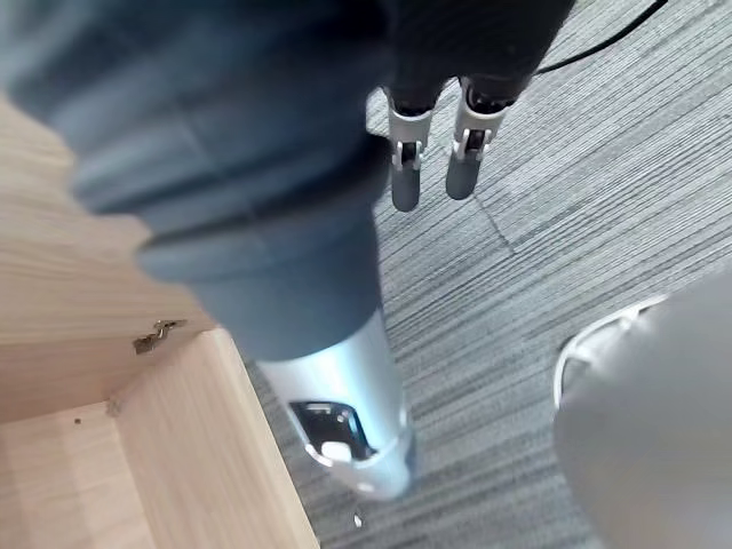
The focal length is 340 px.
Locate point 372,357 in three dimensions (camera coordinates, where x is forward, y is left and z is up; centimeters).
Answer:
(8.7, -0.4, -1.8)

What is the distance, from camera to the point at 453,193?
0.215 m

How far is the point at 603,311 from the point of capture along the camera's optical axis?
51.1 centimetres

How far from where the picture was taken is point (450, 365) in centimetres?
59.6

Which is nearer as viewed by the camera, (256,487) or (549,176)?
(549,176)

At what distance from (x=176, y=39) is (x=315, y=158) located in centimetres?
2.2

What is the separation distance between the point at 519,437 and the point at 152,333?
25.89 inches

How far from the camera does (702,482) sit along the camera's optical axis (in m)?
0.146

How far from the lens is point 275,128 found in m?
0.048

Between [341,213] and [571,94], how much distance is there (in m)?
0.649

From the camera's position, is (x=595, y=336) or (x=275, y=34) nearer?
(x=275, y=34)

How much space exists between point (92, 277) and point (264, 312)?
0.493 meters

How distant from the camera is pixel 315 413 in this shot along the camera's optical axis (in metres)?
0.091

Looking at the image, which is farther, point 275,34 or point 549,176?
point 549,176

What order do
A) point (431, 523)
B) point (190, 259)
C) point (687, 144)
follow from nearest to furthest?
1. point (190, 259)
2. point (687, 144)
3. point (431, 523)

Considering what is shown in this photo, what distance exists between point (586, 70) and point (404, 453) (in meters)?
0.661

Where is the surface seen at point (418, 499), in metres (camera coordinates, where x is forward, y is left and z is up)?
(0.610, -0.109, -0.373)

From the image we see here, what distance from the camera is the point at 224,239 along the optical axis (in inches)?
2.37

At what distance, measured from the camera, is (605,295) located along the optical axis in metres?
0.511

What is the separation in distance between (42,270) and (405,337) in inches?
20.38

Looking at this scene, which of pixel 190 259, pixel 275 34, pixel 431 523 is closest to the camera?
pixel 275 34

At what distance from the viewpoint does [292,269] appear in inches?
2.59

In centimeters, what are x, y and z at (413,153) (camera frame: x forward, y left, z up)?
(16.1, -2.7, 6.2)
